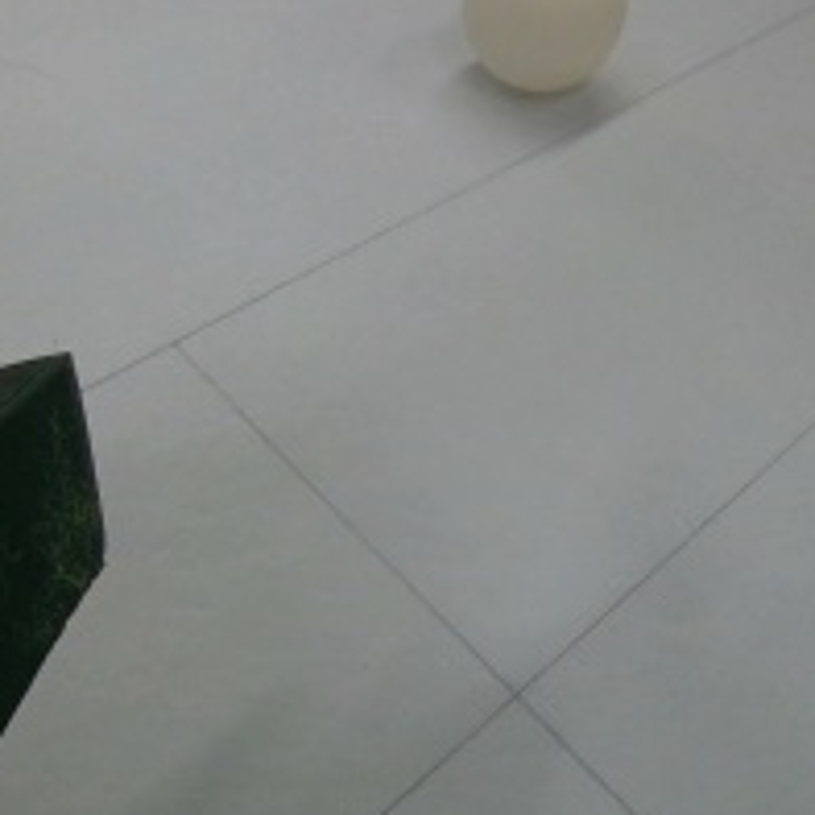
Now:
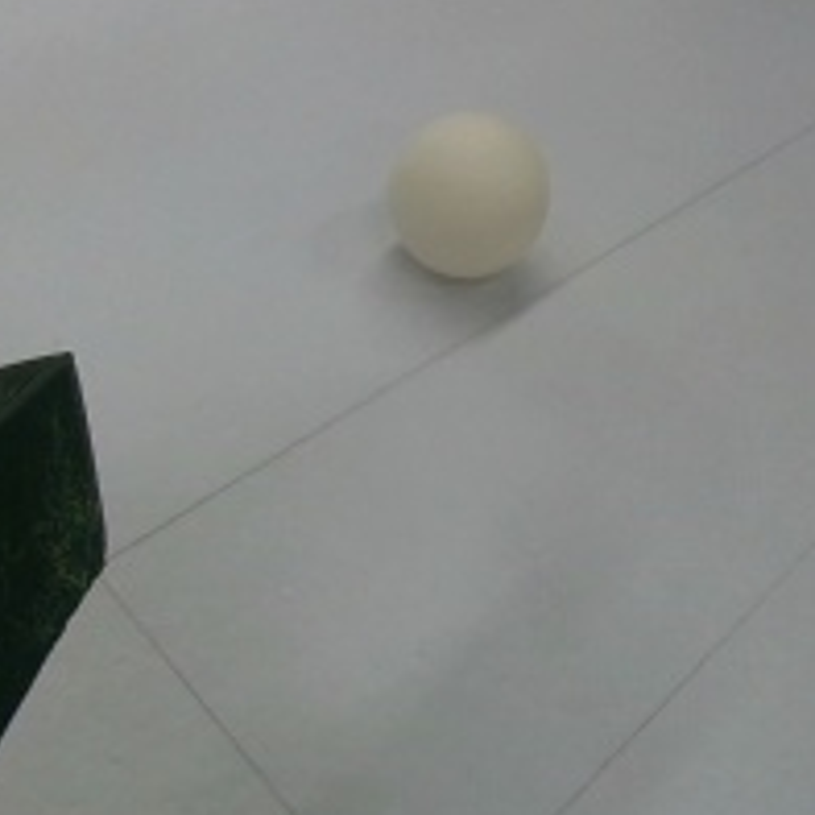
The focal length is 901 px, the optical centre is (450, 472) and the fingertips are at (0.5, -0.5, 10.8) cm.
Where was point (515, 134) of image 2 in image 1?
out of view
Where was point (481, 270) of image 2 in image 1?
[556, 85]
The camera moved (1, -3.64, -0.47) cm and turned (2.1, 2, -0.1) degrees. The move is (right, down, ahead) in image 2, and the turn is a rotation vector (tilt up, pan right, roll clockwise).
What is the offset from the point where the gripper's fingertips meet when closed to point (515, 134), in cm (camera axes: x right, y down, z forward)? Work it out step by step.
In image 1: out of view, so can't triangulate
Estimated depth ≈ 21.6 cm
Right of the camera = (x - centre x) × depth / focal length = (515 - 450) × 21.6 / 901 = 1.6 cm
Down from the camera = (y - centre y) × depth / focal length = (134 - 472) × 21.6 / 901 = -8.1 cm
Offset = (right, down, depth) - fingertips = (1.6, -8.1, 21.6) - (0.5, -0.5, 10.8) = (1.1, -7.6, 10.8) cm
Would closing now pinch that exact spot? no
